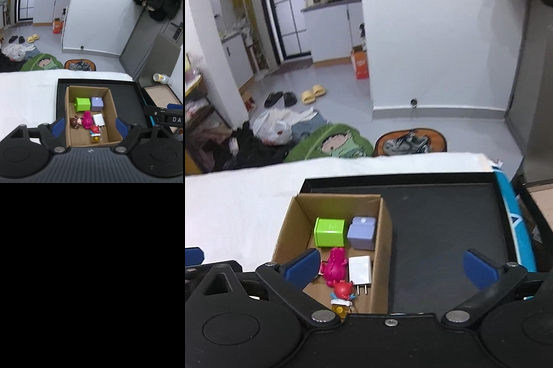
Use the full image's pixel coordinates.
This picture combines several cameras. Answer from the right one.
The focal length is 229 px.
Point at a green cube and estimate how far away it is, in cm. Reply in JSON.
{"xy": [330, 233], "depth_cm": 37.4}
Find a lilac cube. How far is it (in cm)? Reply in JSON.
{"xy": [362, 233], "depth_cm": 37.4}
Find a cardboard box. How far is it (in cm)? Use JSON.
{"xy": [383, 239], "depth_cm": 33.4}
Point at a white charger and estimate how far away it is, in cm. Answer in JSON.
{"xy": [359, 270], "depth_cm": 35.3}
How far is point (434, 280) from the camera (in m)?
0.37
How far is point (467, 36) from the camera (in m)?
1.04
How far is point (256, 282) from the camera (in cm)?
7.2
